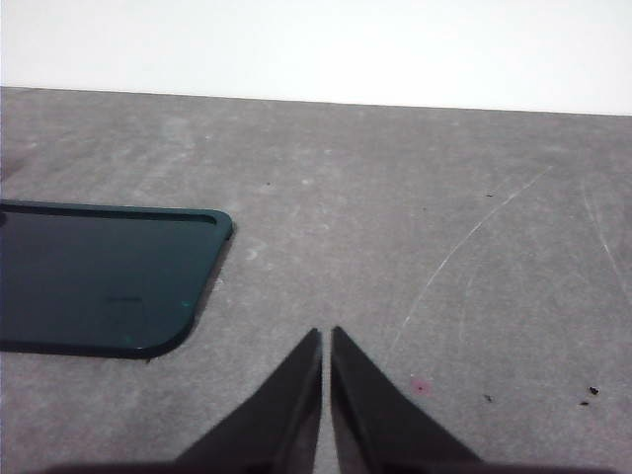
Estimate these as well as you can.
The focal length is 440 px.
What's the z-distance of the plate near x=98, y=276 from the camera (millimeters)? 320 mm
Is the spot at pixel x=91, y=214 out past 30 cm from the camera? yes
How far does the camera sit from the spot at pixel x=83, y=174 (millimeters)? 465 mm
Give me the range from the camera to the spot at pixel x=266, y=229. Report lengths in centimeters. 38.4 cm
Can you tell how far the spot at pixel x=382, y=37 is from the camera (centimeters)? 63.4 cm
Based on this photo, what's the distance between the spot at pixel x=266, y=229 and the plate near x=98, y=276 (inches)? 5.2 in
